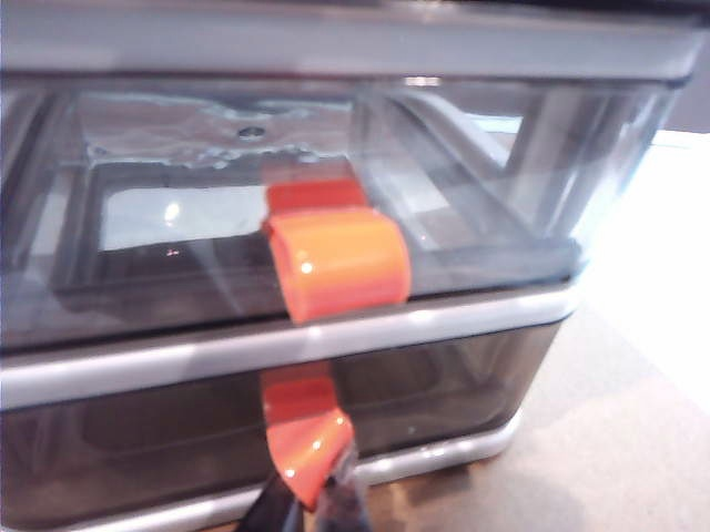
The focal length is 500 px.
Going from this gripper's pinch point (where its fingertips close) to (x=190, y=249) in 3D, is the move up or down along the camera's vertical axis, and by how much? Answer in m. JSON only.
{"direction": "up", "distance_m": 0.042}

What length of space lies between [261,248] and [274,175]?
0.062 feet

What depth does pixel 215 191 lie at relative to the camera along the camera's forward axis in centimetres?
11.7

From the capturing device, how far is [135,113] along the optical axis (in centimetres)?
10.2

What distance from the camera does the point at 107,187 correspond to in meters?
0.112

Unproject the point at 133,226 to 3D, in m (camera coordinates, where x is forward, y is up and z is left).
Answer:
(0.119, 0.010, 0.054)

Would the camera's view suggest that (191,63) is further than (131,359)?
No

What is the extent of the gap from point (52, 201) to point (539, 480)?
0.750ft

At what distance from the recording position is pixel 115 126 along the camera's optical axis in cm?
10.3

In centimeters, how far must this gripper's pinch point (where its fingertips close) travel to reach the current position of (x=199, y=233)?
6.2

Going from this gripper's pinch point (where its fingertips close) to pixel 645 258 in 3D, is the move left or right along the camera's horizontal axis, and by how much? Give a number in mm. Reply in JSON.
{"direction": "right", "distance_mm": 240}

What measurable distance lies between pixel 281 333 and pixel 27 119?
2.81 inches

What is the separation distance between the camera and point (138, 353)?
0.409 ft

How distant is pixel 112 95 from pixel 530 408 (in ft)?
0.816

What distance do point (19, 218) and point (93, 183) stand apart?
1.9 cm

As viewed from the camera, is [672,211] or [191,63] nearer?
[191,63]

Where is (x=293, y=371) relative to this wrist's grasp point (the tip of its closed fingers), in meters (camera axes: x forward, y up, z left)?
(0.037, 0.011, 0.009)

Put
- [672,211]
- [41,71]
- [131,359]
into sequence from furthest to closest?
[672,211]
[131,359]
[41,71]

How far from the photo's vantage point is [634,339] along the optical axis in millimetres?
331

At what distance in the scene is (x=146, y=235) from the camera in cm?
12.1

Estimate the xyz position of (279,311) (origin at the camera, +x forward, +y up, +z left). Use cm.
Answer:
(13.1, -1.2, 2.2)

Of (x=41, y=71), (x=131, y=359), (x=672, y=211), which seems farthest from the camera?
(x=672, y=211)

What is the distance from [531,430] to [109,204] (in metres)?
0.228

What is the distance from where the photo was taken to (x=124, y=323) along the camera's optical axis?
0.413ft

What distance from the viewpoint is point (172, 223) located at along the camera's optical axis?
120 millimetres

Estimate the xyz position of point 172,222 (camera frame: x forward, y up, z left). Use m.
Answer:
(0.120, 0.011, 0.046)
